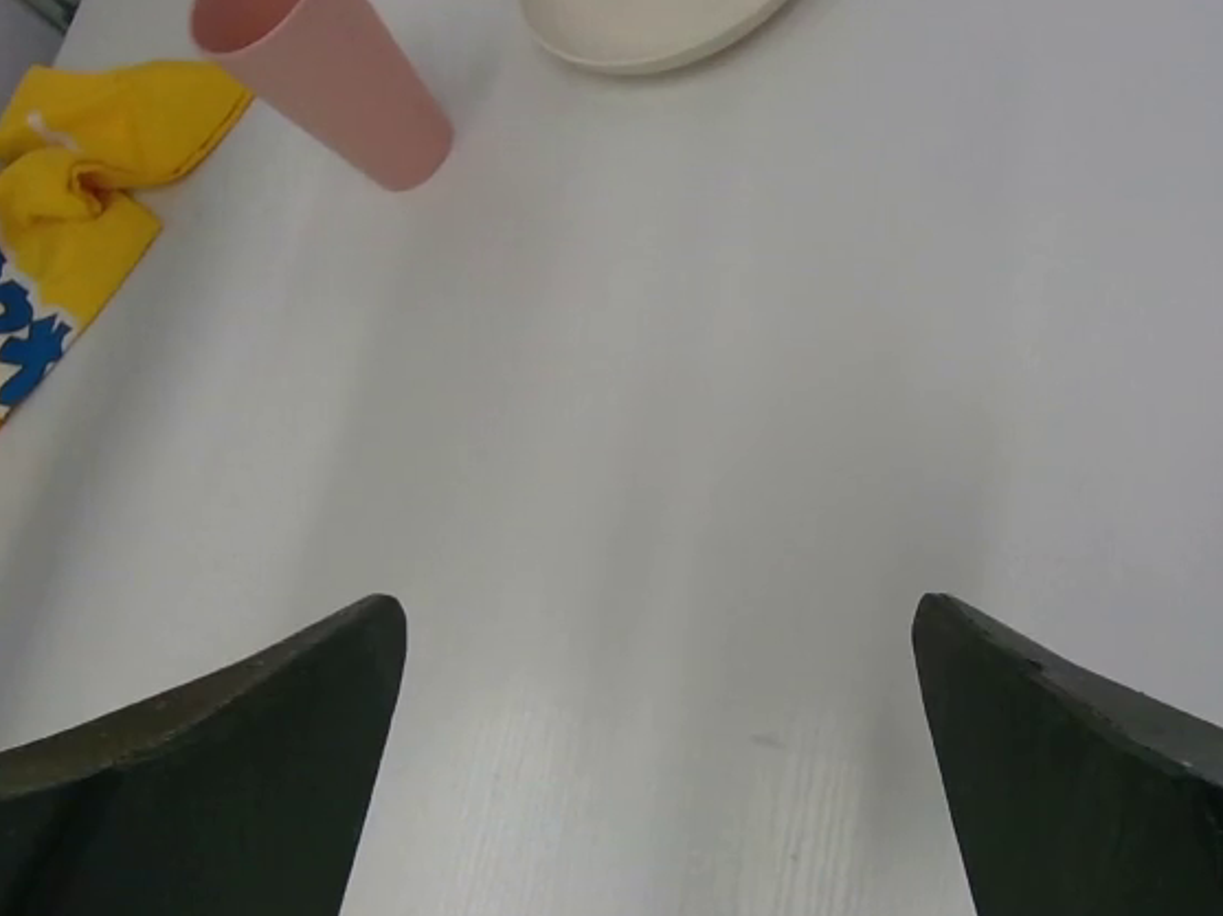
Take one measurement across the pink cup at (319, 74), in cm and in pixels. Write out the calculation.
Actual size: about 7.1 cm
Opposite edges: (288, 115), (371, 7)
Size in the image = sqrt((371 - 288)^2 + (115 - 7)^2) = 136 px
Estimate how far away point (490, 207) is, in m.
0.49
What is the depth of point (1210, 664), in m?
0.30
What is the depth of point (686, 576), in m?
0.38
